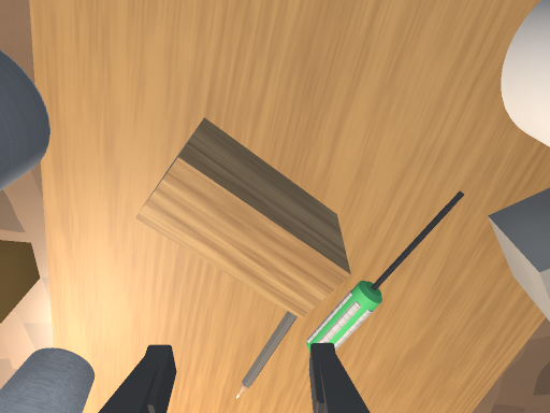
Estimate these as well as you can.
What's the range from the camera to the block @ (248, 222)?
16.4 cm
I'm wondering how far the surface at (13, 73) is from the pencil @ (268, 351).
21.9 cm
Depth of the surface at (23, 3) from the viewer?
17.6 cm
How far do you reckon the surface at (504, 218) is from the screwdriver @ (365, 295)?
8.8 cm
